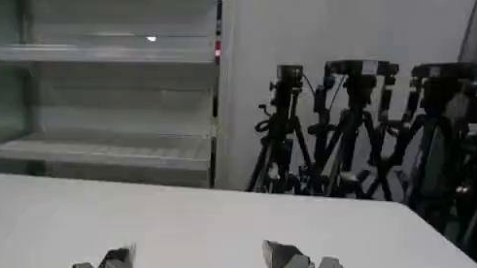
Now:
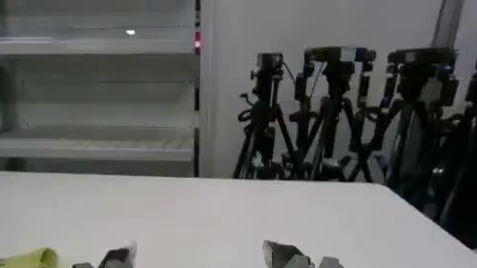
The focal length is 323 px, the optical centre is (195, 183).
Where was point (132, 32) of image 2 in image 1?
[153, 39]
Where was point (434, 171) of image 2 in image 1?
[458, 189]
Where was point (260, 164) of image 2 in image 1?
[276, 176]
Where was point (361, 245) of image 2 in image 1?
[378, 266]
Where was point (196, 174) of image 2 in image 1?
[212, 183]
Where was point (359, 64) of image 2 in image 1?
[382, 78]
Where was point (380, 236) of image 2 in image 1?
[398, 257]
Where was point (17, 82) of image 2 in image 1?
[41, 86]
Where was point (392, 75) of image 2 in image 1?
[416, 89]
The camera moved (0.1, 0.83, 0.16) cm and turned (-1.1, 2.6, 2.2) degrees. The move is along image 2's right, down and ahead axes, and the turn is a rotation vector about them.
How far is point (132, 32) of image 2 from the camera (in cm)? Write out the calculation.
Match in image 1: (153, 39)
Lens distortion: small
With the camera's turn undone = (153, 39) rotated by (1.1, -2.6, -2.2) degrees = (132, 32)
Shift in x = 132 - 132 = 0 px, too small to triangulate
Depth ≈ 140.6 cm
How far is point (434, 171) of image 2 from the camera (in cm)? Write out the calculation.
Match in image 1: (458, 189)
Lens distortion: small
With the camera's turn undone = (458, 189) rotated by (1.1, -2.6, -2.2) degrees = (434, 173)
Shift in y = 173 - 171 = 2 px, too small to triangulate
Depth ≈ 107.2 cm
